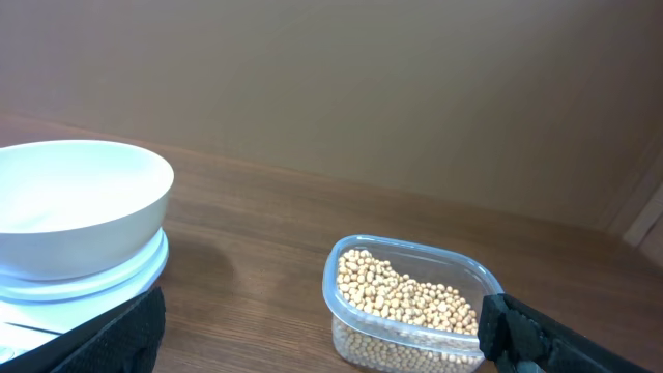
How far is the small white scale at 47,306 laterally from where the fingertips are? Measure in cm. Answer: Left: 22.1cm.
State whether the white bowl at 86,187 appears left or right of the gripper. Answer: Left.
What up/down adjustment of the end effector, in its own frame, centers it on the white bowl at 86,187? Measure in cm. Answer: Down: 7.8cm.
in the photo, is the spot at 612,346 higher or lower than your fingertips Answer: Lower.
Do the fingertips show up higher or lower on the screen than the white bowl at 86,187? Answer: Lower.
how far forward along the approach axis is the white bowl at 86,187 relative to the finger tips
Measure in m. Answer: About 0.251m.
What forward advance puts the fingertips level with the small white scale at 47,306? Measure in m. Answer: About 0.125m.
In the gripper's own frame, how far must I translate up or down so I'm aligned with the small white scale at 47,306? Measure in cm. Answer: Down: 12.3cm.
